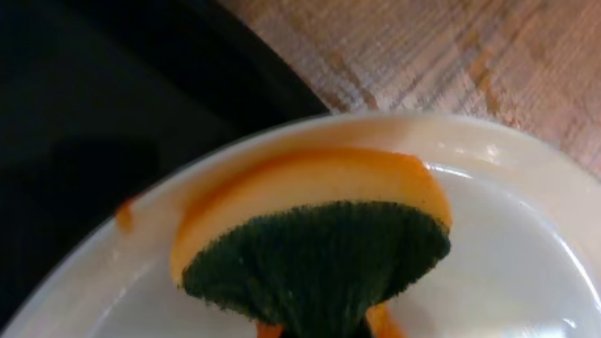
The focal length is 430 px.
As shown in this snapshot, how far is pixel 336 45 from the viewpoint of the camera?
5.34 inches

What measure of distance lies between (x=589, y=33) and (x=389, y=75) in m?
0.122

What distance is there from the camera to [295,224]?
0.251ft

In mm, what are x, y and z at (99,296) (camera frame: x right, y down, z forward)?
(-47, 30, 103)

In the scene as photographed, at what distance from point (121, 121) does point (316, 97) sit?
0.182ft

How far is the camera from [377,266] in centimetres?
7.8

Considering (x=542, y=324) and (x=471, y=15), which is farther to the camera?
(x=471, y=15)

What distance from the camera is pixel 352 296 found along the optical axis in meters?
0.077

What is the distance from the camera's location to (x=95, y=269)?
102mm

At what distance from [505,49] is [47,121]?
160mm

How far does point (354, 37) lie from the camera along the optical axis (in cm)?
13.9

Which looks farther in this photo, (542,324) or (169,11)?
(542,324)

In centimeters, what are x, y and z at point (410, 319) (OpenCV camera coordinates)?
(3.4, 4.6, 12.7)

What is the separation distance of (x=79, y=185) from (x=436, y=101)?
115mm

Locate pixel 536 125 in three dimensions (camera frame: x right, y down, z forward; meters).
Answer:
(0.100, -0.019, 0.174)

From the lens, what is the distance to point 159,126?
11.2 cm

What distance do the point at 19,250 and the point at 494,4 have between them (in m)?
0.177

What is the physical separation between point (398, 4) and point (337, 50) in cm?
3.1

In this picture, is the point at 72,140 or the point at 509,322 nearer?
the point at 72,140

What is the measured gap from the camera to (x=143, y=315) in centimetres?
10.6

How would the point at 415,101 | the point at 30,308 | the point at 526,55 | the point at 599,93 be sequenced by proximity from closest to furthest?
the point at 30,308
the point at 415,101
the point at 526,55
the point at 599,93

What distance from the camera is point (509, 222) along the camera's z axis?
12.3cm

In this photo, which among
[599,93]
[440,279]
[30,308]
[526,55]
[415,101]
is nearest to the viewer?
[30,308]
